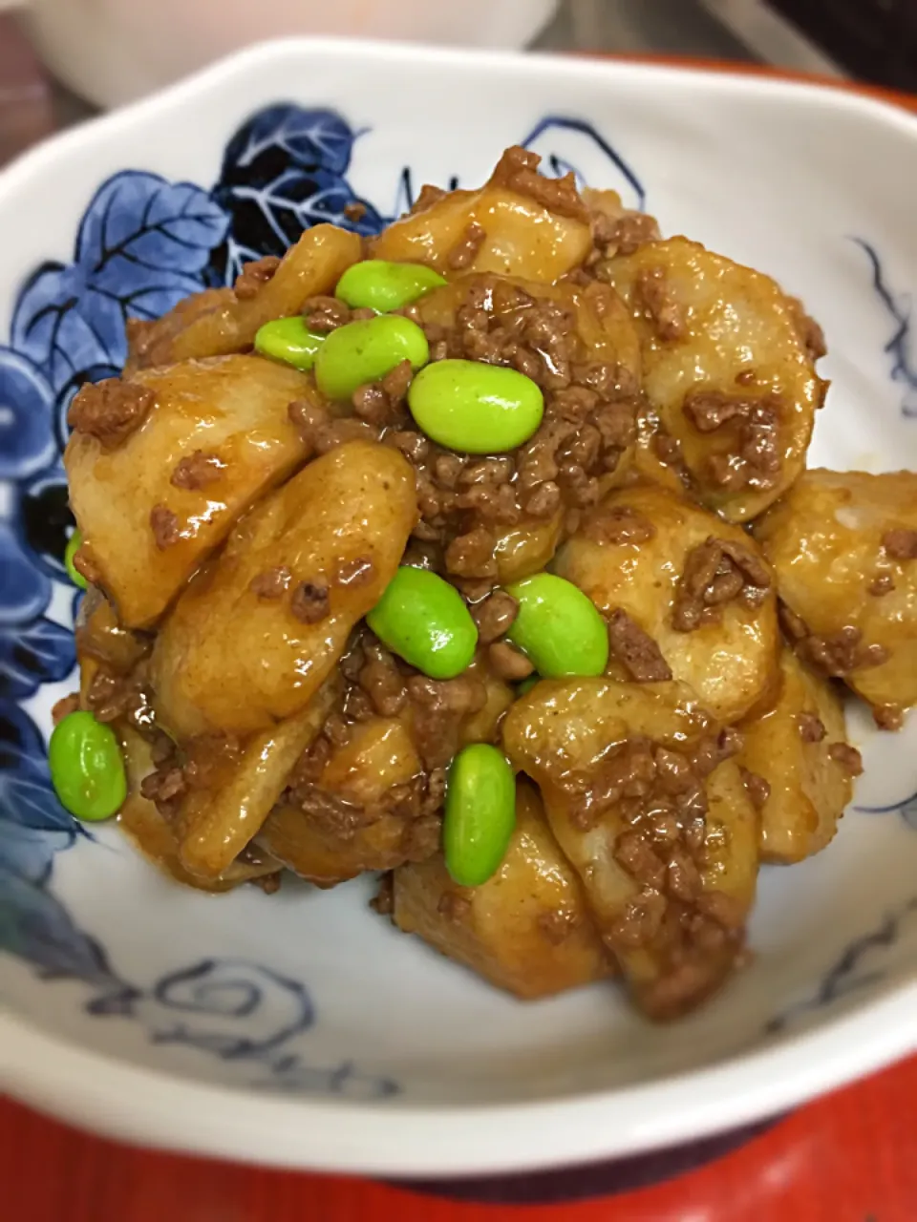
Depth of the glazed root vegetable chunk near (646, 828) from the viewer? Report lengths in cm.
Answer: Roughly 17cm
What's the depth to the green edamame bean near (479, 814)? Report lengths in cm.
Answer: Roughly 17cm
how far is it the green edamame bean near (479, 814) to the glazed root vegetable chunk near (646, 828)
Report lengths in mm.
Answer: Roughly 19mm
